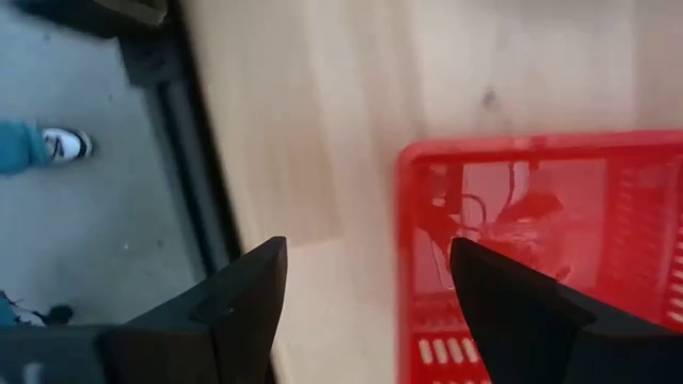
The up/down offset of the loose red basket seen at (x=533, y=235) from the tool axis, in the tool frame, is 2.1cm down.
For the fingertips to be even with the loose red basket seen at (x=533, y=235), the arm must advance 5.0cm.
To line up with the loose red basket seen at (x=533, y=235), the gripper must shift right.
